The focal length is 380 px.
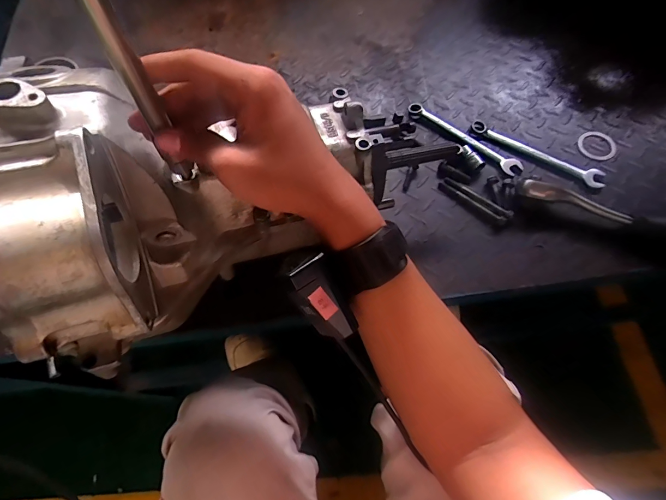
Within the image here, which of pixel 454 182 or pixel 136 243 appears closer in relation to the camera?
pixel 136 243

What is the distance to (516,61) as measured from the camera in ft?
2.06

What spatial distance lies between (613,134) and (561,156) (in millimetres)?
88

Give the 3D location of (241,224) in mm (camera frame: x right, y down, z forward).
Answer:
(-89, -25, 372)

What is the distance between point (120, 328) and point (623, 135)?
66.7cm

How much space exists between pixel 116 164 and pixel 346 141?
0.633 feet

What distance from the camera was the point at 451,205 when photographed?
52.8cm

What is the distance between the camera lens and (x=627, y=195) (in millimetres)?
538

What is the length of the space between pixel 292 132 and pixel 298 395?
65.6 centimetres

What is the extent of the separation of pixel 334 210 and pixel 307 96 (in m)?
0.41

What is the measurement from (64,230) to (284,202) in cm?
13.3

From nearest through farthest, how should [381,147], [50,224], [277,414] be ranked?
[50,224] < [381,147] < [277,414]

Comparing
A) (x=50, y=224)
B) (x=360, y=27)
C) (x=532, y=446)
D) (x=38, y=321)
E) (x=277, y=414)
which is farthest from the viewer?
(x=360, y=27)

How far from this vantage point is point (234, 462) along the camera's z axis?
0.37m

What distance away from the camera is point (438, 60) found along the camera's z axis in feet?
2.06

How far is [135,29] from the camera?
66.1 cm

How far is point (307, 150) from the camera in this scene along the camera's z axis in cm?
25.0

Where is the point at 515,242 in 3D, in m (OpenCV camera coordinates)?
(0.238, -0.010, 0.496)

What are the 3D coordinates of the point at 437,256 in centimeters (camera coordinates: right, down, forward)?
(13.1, 0.8, 47.8)

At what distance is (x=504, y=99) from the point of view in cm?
58.9

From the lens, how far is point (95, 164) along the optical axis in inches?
9.62

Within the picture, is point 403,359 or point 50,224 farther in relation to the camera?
point 403,359

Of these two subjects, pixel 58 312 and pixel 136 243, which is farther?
pixel 136 243
